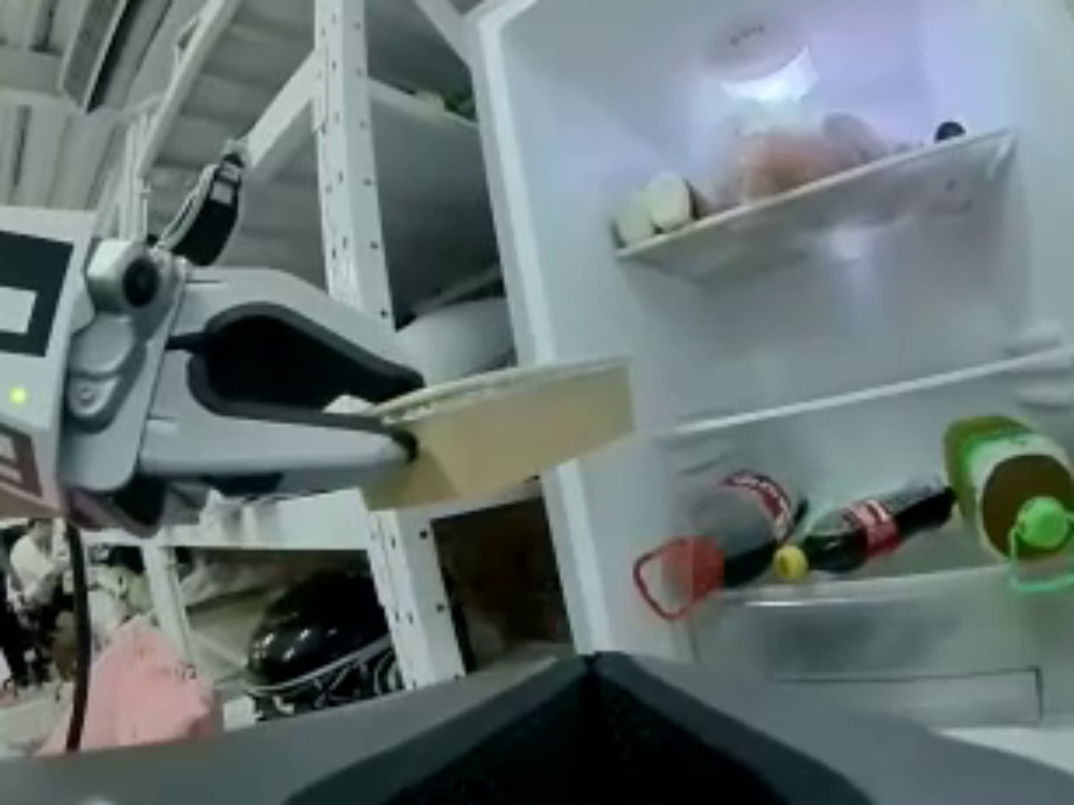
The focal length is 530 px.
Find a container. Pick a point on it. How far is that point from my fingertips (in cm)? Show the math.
Where the fingertips would meet: at (574, 650), depth ≈ 10.7 cm
Container: at (519, 428), depth ≈ 21.6 cm
Ahead = object depth - fingertip depth = 21.6 - 10.7 = 10.9 cm
Right of the fingertips ≈ -2.9 cm
Down from the fingertips ≈ -4.2 cm
Straight-line distance = √(ahead² + right² + down²) = √(10.9² + (-2.9)² + (-4.2)²) = 12.0 cm
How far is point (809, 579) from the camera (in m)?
0.468
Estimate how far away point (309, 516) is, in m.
0.457
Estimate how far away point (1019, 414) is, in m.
0.537
